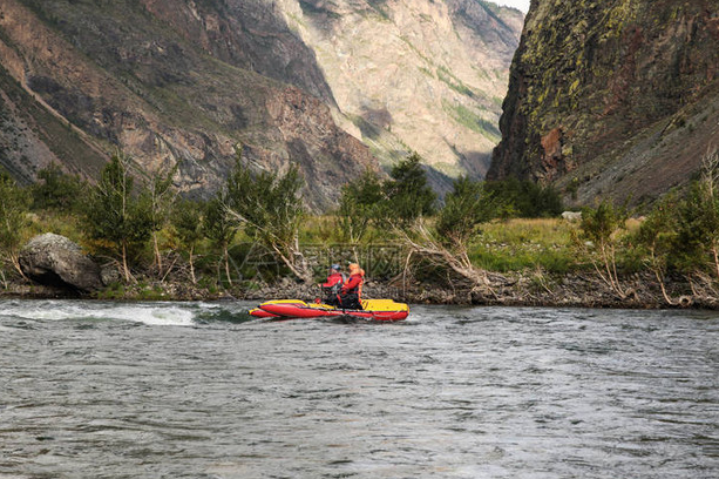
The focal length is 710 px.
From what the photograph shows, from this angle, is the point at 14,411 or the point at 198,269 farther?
the point at 198,269

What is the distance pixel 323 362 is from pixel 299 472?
31.7 ft

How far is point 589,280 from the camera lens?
35.9 meters

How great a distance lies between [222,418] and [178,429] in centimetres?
101

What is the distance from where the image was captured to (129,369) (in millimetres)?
15813

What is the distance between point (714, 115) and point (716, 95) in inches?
270

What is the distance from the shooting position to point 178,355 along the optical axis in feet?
60.4

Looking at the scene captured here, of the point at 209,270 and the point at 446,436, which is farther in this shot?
the point at 209,270

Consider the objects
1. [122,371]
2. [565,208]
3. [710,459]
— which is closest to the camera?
[710,459]

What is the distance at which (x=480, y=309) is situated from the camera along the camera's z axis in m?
33.2

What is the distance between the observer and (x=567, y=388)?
14.6 meters

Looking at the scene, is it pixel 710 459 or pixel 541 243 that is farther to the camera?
pixel 541 243

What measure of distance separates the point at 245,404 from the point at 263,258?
29361 millimetres

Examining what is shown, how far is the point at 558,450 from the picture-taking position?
9.64 meters

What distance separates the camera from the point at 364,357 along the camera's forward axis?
61.9 feet

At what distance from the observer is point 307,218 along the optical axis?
47084 mm

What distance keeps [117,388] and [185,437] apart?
439 centimetres

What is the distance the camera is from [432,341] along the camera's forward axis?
73.4 feet

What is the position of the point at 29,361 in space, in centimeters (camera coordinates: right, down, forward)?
(-785, 288, 1632)

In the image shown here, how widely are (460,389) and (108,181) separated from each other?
30.8 meters

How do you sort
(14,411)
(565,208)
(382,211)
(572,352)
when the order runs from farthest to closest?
(565,208) → (382,211) → (572,352) → (14,411)

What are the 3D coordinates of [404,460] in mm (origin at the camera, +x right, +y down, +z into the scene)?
(563, 2805, 8955)

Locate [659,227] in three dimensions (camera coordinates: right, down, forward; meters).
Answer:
(13.24, -0.51, 32.54)
